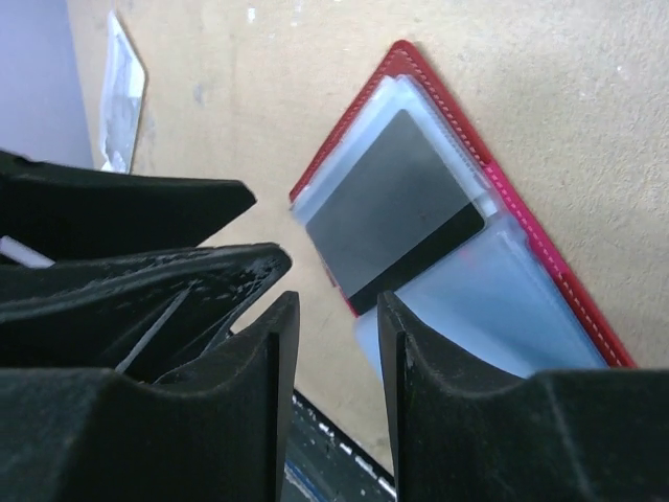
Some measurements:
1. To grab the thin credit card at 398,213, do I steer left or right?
right
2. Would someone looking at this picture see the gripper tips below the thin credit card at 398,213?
yes
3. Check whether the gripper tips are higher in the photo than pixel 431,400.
yes
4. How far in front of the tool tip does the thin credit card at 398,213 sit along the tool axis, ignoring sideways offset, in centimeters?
4 cm
